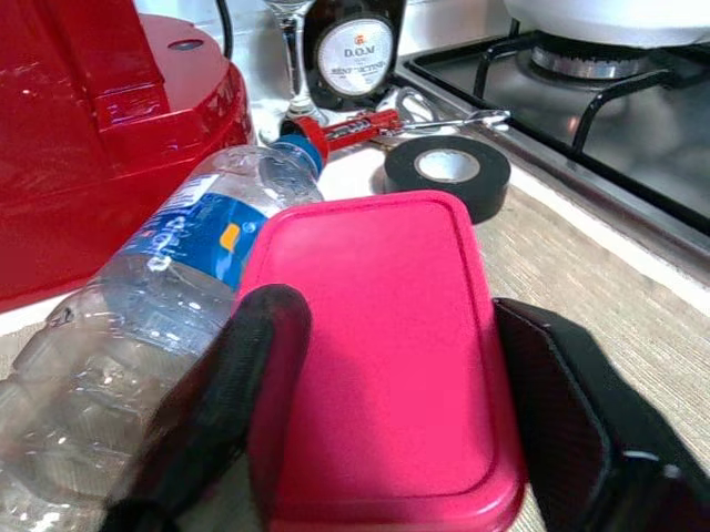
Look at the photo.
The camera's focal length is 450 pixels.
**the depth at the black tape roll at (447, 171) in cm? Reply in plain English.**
It's about 26.2 centimetres away.

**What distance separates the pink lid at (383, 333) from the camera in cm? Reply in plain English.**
Roughly 10.5 centimetres.

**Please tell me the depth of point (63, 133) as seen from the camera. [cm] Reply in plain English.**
Depth: 18.4 centimetres.

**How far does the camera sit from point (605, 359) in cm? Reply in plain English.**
Maybe 7.0 centimetres.

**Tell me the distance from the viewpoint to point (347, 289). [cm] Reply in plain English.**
It's about 11.8 centimetres away.

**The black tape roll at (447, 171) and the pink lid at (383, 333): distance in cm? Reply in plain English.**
Approximately 17.8 centimetres.

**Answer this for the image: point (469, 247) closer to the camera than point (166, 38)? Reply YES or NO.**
YES

